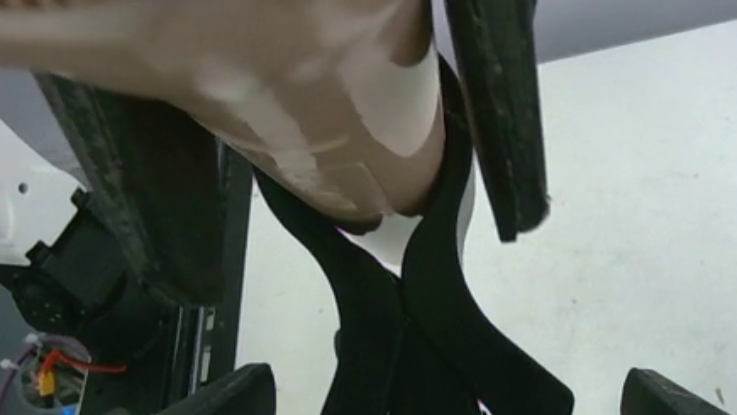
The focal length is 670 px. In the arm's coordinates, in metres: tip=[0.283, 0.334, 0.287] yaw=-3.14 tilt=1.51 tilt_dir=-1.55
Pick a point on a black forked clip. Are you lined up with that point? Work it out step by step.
Black forked clip: pixel (421, 354)
Where the gripper would land if it went straight down: (447, 384)
Offset right in the picture ≈ 0.000 m
Offset up in the picture ≈ -0.008 m, ignoring height (the point only appears above the landing spot because of the viewpoint)
Picture right, in the arm's axes = (cos(yaw), sin(yaw)) = (cos(-3.14), sin(-3.14)) = (-1.000, -0.002)
Picture up, in the arm's axes = (-sin(yaw), cos(yaw)) = (0.002, -1.000)
Move = offset right * picture right + offset up * picture up = 0.000 * (-1.000, -0.002) + (-0.008) * (0.002, -1.000) = (0.000, 0.008) m
Goal = tip + move = (0.283, 0.334) + (0.000, 0.008) = (0.283, 0.342) m
Distance to move = sqrt(0.000^2 + 0.008^2) = 0.008 m
Lined up (within 0.02 m)? 0.008 < 0.02, so yes
